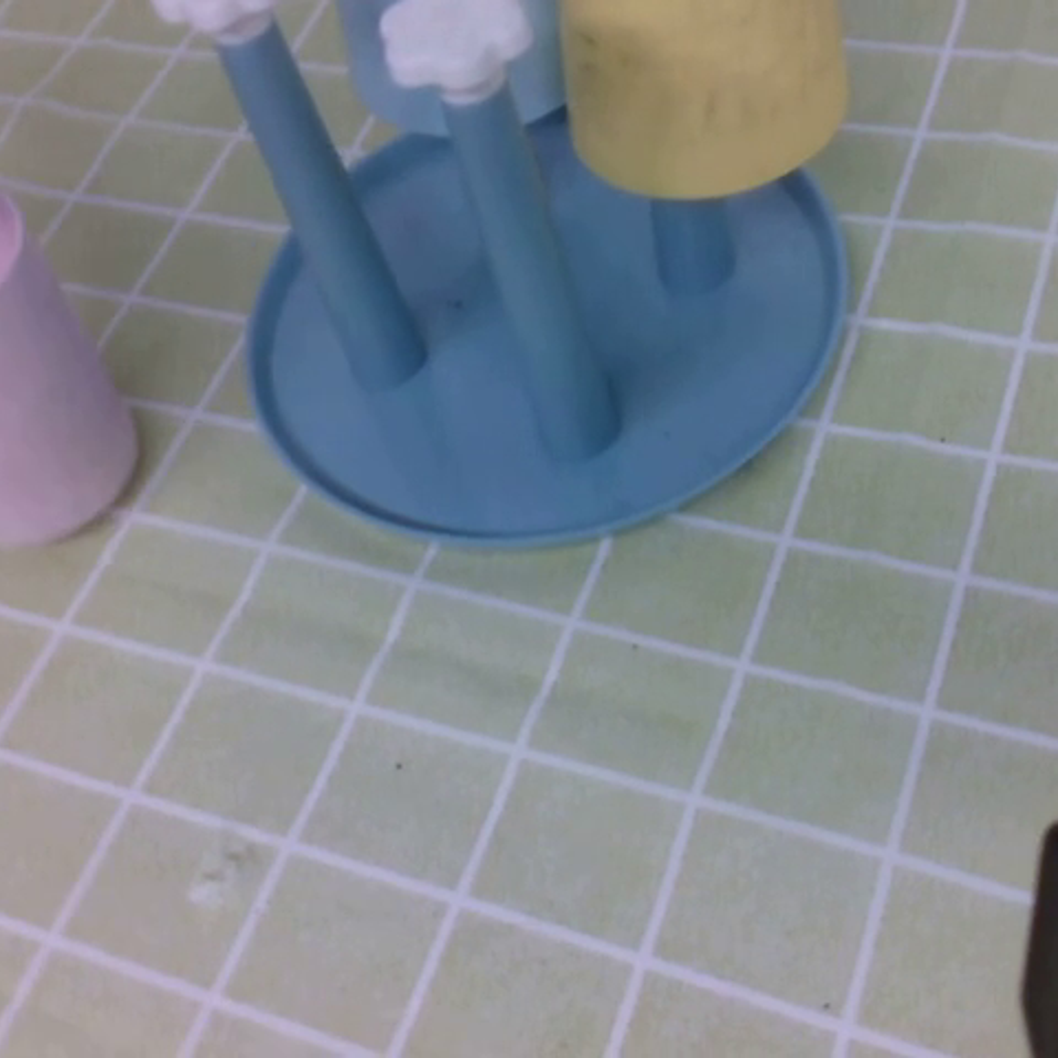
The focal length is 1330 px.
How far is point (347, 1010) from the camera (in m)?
0.339
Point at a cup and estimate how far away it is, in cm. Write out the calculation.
Position in the image: (3, 408)
Endpoints: (20, 219), (20, 545)
Size in the image = 545 - 219 = 326 px
Physical size ≈ 10.4 cm
Depth = focal length · physical size / size in the image = 1330 · 10.4 / 326 = 42.4 cm
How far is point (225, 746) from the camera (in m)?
0.384
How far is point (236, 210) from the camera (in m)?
0.503
